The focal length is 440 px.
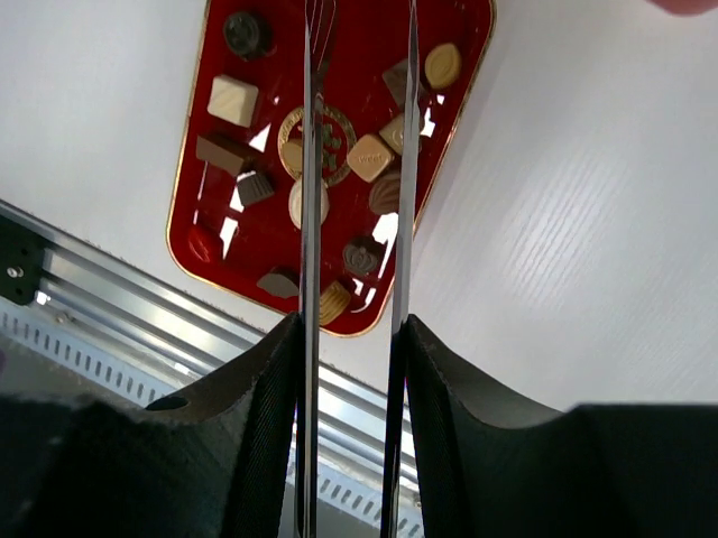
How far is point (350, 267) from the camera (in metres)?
0.299

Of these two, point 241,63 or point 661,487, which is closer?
point 661,487

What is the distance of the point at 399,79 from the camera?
0.841 feet

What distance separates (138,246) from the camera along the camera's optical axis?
0.349 m

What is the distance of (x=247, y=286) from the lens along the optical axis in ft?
1.068

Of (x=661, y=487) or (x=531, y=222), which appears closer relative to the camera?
(x=661, y=487)

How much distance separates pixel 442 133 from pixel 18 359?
0.438 m

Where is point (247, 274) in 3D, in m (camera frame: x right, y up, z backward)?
(-0.085, -0.004, -0.330)

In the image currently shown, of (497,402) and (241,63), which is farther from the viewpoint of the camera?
(241,63)

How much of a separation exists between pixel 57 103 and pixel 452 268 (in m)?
0.314

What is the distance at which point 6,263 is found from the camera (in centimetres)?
37.1

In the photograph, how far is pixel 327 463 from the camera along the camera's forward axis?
37.8 centimetres

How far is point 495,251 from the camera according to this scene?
29.4 cm

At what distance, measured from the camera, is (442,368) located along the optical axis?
95mm

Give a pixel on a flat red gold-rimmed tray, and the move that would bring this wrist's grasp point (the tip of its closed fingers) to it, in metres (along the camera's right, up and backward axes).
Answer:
(449, 112), offset (0.056, 0.111, -0.112)

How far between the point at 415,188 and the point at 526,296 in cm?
10.7

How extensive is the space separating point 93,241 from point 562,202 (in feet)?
1.167

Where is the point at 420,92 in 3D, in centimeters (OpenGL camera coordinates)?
(3.6, 10.6, -26.4)
